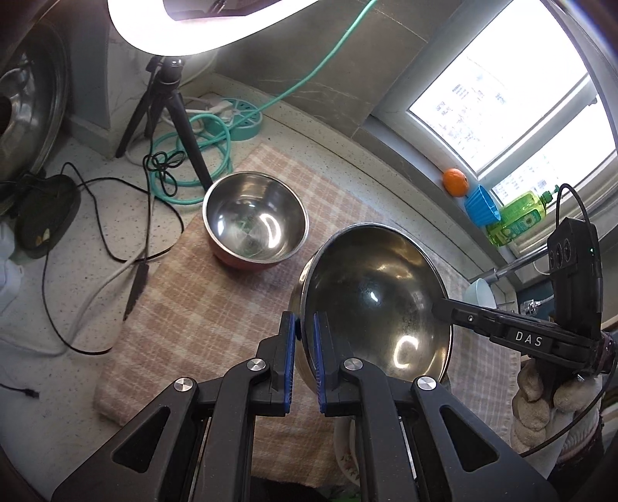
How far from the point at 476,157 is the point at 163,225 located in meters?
0.759

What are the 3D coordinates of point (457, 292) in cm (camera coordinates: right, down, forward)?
(33.2, 7.9, 43.5)

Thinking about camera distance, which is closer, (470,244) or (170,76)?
(170,76)

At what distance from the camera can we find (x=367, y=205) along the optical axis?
41.1 centimetres

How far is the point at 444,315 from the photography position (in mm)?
178

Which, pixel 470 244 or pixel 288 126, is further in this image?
pixel 470 244

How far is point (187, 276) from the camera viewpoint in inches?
9.16

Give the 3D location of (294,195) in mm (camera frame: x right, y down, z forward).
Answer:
(-11, -69, 265)

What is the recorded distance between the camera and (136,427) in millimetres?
41

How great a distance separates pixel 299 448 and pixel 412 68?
709 mm

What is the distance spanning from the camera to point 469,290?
1.281 feet

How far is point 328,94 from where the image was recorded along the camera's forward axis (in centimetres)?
40.0

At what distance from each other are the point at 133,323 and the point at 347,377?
21.3 cm

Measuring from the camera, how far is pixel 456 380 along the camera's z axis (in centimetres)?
33.5

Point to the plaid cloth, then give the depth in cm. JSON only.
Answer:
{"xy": [201, 309], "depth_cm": 22.7}

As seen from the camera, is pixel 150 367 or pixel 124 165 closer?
pixel 150 367

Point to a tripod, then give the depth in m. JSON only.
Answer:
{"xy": [173, 110], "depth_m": 0.201}

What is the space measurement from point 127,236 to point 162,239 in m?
0.051

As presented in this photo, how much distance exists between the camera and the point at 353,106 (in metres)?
0.407
